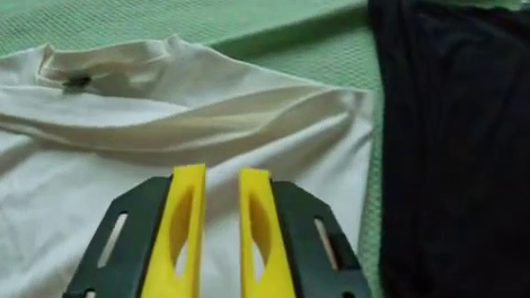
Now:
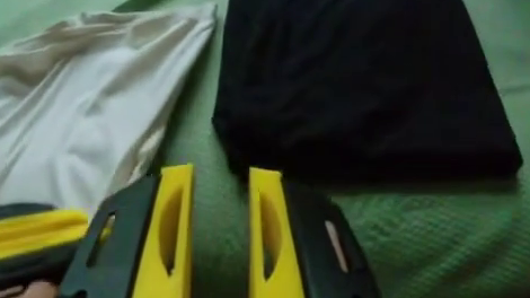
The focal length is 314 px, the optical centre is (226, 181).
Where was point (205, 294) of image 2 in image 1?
out of view
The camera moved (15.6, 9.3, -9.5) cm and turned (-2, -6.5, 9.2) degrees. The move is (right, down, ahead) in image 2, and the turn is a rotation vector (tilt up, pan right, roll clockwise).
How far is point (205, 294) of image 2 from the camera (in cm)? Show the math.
Same point in image 1: out of view, so can't triangulate
Estimated depth ≈ 27.6 cm
